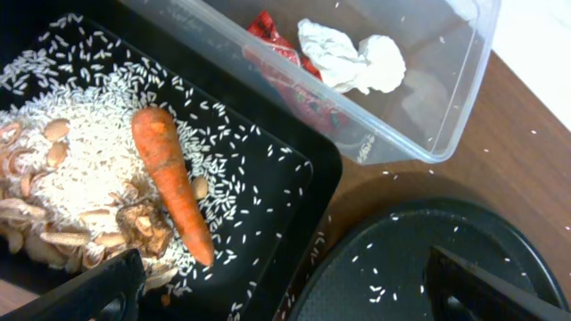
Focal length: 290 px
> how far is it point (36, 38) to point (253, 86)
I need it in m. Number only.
0.174
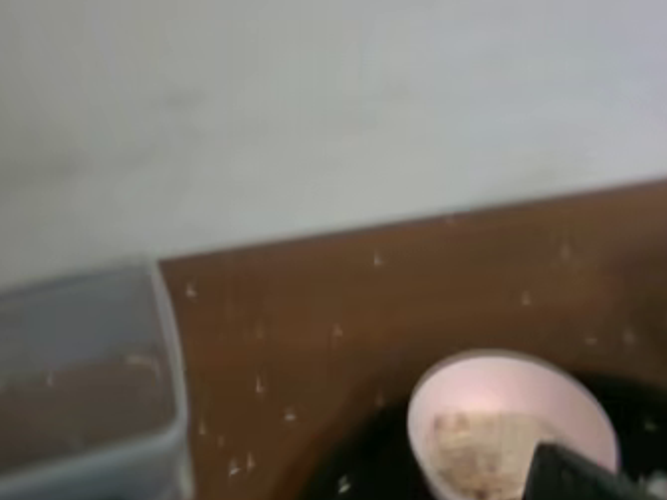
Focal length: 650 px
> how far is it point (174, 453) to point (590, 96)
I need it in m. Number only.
0.484
